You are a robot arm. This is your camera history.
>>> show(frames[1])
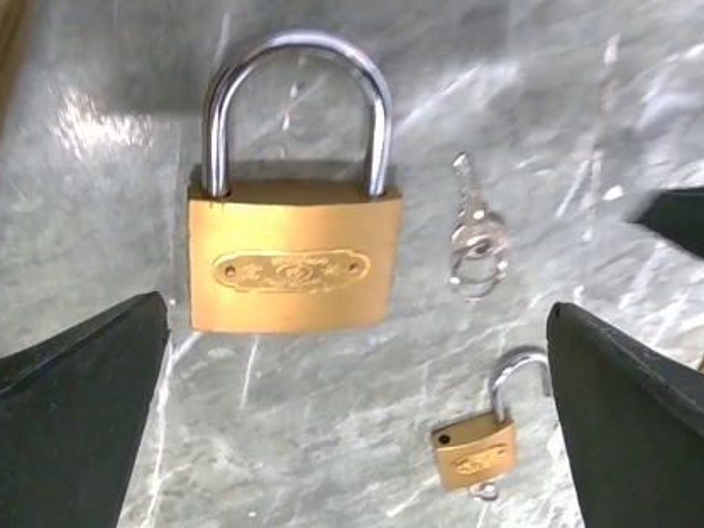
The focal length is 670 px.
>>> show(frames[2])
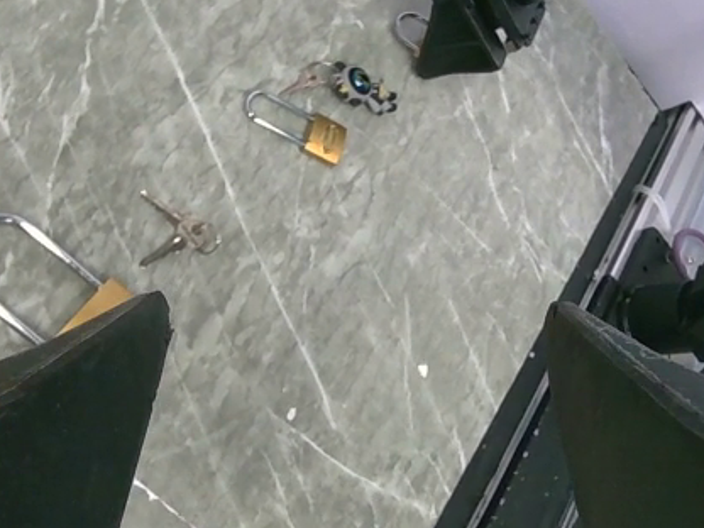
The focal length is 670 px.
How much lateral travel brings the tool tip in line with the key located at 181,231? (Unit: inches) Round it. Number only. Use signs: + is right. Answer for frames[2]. -5
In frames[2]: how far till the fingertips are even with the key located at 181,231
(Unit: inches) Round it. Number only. 7
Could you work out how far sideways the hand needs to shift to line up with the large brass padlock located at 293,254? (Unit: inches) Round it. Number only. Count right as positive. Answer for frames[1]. -1
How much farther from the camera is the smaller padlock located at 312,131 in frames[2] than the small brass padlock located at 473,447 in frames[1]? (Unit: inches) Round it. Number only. 6
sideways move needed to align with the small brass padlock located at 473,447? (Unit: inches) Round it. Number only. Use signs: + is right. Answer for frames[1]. 2
